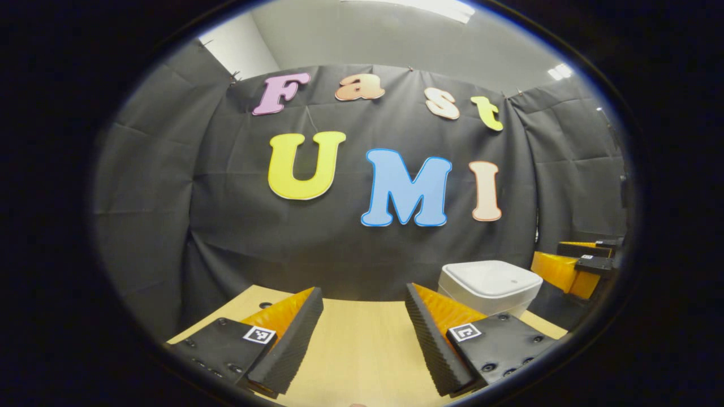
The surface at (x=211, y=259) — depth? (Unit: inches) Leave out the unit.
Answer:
21.3
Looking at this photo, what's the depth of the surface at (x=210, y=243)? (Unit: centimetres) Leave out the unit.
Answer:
54.0
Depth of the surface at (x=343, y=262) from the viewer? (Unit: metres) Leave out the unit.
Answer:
0.546
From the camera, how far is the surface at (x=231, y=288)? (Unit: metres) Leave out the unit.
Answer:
0.547
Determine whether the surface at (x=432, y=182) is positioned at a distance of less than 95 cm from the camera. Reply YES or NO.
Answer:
YES
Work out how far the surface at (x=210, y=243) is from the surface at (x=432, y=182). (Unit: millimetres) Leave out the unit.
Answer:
873
